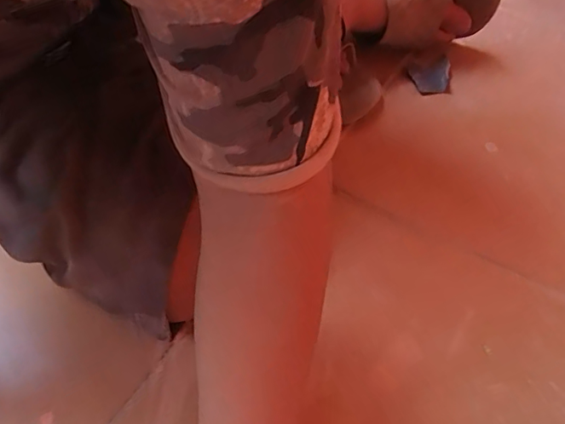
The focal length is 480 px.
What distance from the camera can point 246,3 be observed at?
0.185 meters

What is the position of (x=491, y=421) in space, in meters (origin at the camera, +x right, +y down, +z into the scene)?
(0.155, 0.158, 0.347)

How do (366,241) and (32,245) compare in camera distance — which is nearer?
(32,245)

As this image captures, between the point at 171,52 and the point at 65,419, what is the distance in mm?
288

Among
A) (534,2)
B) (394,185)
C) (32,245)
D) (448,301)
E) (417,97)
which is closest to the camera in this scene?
(32,245)

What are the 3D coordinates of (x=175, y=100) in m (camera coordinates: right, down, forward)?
(-0.050, -0.050, 0.226)

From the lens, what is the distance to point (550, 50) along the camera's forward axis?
643 mm

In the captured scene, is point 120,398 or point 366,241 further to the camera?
point 366,241

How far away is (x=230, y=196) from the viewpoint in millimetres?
234

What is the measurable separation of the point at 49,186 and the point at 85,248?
0.056 meters

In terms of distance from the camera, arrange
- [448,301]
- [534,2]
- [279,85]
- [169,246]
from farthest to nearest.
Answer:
[534,2] > [448,301] > [169,246] > [279,85]

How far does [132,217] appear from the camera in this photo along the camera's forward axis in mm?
323

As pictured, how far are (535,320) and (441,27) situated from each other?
35.6 cm

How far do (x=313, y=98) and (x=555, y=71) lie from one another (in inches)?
20.77

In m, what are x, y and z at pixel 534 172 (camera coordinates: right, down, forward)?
(0.265, -0.039, 0.522)

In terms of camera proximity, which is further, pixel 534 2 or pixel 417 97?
pixel 534 2

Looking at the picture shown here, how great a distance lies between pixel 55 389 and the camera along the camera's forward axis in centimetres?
36.2

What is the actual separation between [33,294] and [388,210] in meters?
0.338

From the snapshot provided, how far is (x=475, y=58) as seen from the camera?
0.623 metres

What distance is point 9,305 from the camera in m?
0.418

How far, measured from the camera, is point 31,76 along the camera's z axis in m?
0.374

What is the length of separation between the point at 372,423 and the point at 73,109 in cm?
32.4

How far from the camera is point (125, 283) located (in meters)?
0.319
